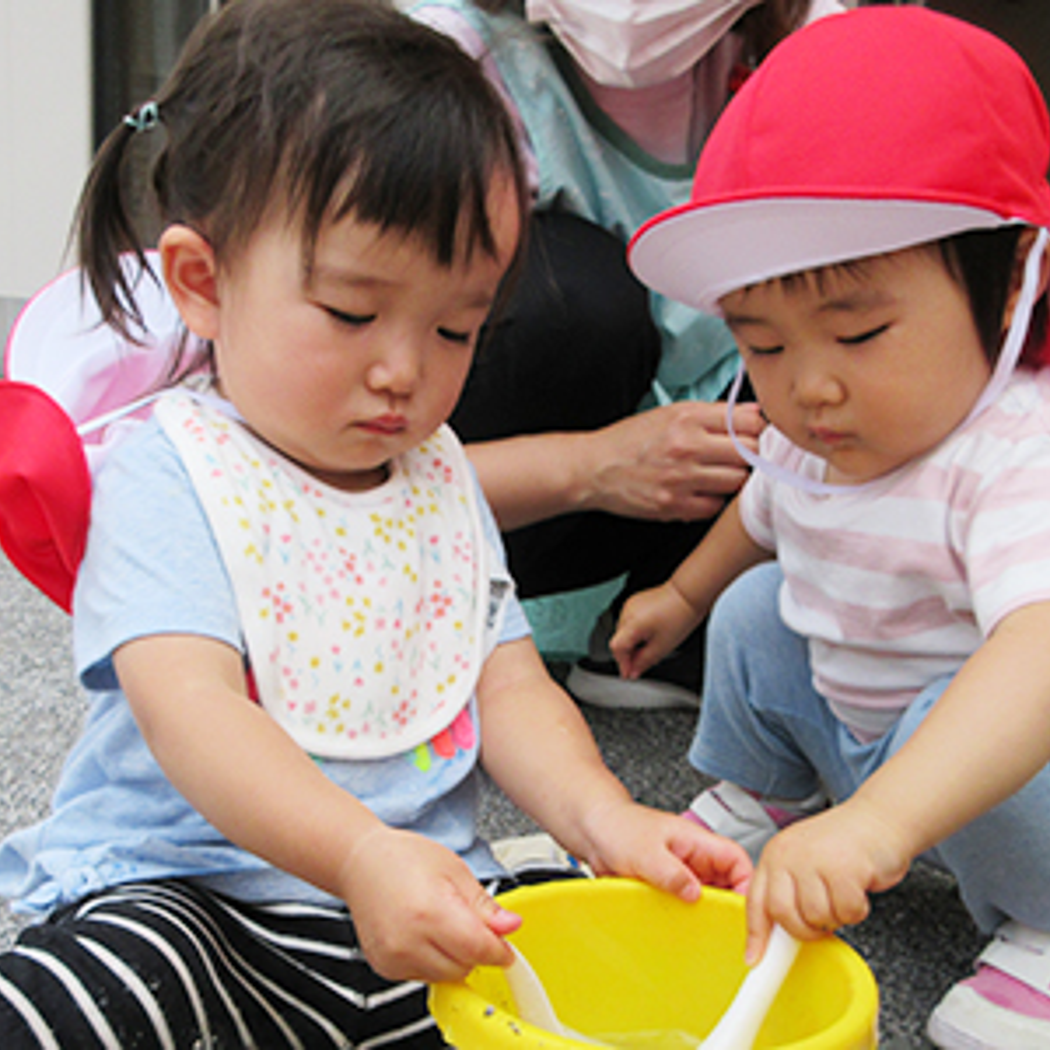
How far is the white bib at pixel column 348, row 582 from me, looking through this camera?
(A) 809 millimetres (B) 3056 millimetres (C) 1572 millimetres (D) 416 millimetres
(A)
Distance to the point at column 467, row 8 exceeds distance to the striped t-shirt at pixel column 978, row 568 by how much?
(A) 373 millimetres (B) 83 millimetres (C) 39 millimetres (D) 176 millimetres
(A)
please estimate depth for the point at column 971, row 761
(A) 2756 millimetres (B) 713 millimetres (C) 5418 millimetres (D) 1401 millimetres
(B)
What's the camera's distance to the blue t-shirt at pixel column 124, row 771?
(A) 420 millimetres (B) 788 millimetres
(B)
How far is the point at column 1030, row 516 from me, looking through this camera?
(A) 4188 millimetres (B) 1368 millimetres (C) 2394 millimetres (D) 782 millimetres
(D)
